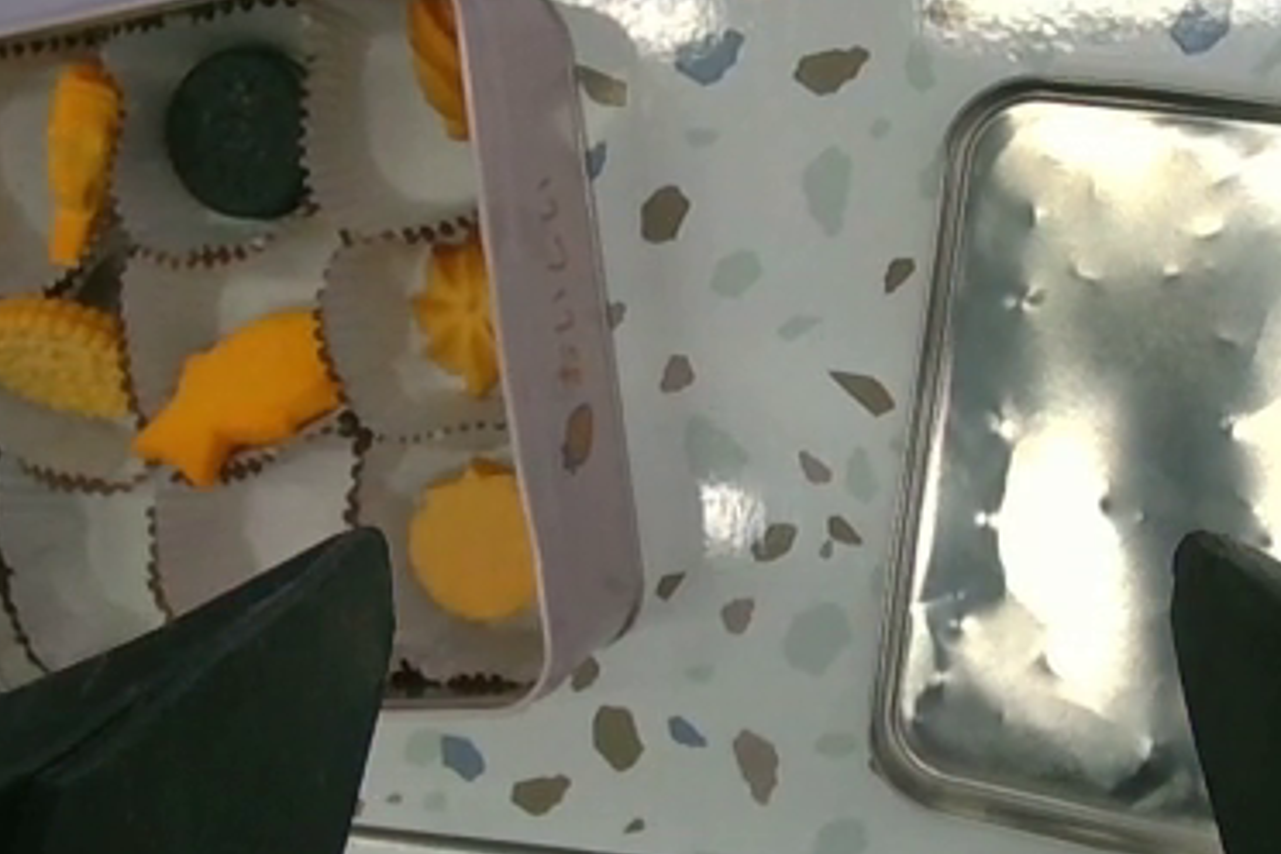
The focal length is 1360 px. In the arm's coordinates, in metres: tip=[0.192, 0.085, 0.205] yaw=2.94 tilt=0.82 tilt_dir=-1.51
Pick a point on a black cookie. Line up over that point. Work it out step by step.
Black cookie: pixel (239, 105)
Where the gripper would land: (998, 402)
Error right in the picture: about -0.201 m
Error up in the picture: about 0.077 m
Picture right, in the arm's axes = (cos(yaw), sin(yaw)) = (cos(2.94), sin(2.94)) = (-0.980, 0.200)
Picture up, in the arm's axes = (-sin(yaw), cos(yaw)) = (-0.200, -0.980)
Move = error right * picture right + error up * picture up = -0.201 * (-0.980, 0.200) + 0.077 * (-0.200, -0.980) = (0.182, -0.116) m
New position = tip + move = (0.192, 0.085) + (0.182, -0.116) = (0.374, -0.031) m
Distance to move = sqrt(0.182^2 + (-0.116)^2) = 0.216 m
Lined up before the move (within 0.02 m)? 0.216 >= 0.02, so no
